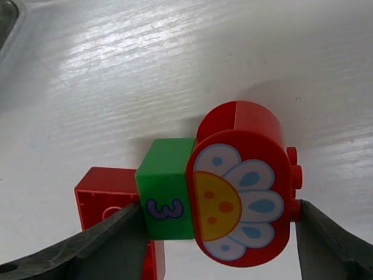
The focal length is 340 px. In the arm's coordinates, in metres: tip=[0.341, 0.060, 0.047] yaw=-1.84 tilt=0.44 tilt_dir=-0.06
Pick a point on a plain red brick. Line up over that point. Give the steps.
Plain red brick: pixel (101, 202)
Where the gripper would land: (221, 207)
Error right in the picture ≈ -0.054 m
Error up in the picture ≈ 0.000 m
Picture right, in the arm's axes = (cos(yaw), sin(yaw)) = (cos(-1.84), sin(-1.84)) = (-0.266, -0.964)
Picture up, in the arm's axes = (-sin(yaw), cos(yaw)) = (0.964, -0.266)
Move = error right · picture right + error up · picture up = -0.054 · (-0.266, -0.964) + 0.000 · (0.964, -0.266) = (0.014, 0.052) m
Goal = tip + move = (0.341, 0.060) + (0.014, 0.052) = (0.355, 0.112) m
Length of the move = √(0.014² + 0.052²) = 0.054 m
Lined up before moving (within 0.02 m)? 0.054 ≥ 0.02, so no
